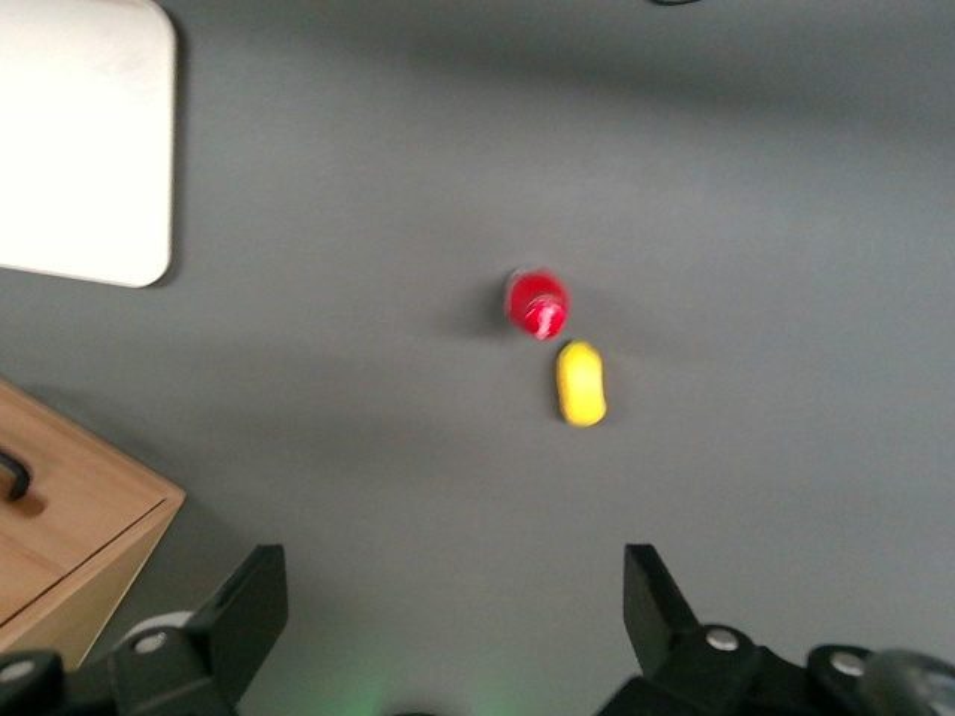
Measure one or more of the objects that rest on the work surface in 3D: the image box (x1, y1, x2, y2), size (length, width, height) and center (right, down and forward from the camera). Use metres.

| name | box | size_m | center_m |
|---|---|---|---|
| red bottle | [504, 268, 570, 340] | [0.047, 0.041, 0.174] | [0.047, -0.054, 0.493] |
| yellow block | [557, 340, 607, 427] | [0.081, 0.045, 0.045] | [0.102, 0.022, 0.576] |

